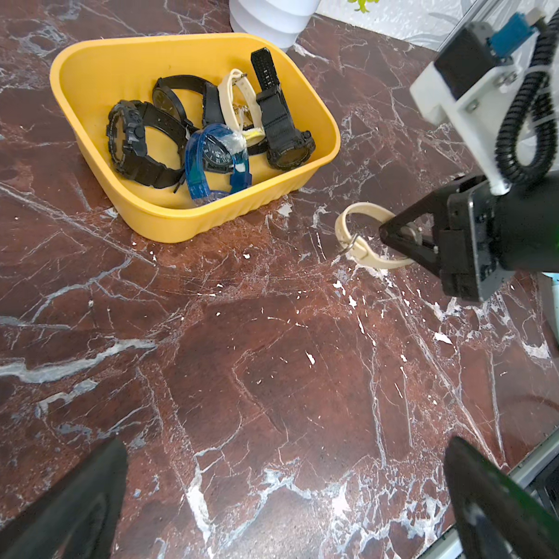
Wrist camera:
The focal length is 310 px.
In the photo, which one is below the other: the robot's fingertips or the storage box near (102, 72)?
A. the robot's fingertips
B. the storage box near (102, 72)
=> A. the robot's fingertips
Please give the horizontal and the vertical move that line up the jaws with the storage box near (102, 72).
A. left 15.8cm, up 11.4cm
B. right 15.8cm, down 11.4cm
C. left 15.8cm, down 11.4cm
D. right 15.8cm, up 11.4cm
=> A. left 15.8cm, up 11.4cm
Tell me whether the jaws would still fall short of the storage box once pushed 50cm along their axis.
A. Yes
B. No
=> B. No
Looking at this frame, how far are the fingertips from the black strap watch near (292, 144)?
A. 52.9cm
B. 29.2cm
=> B. 29.2cm
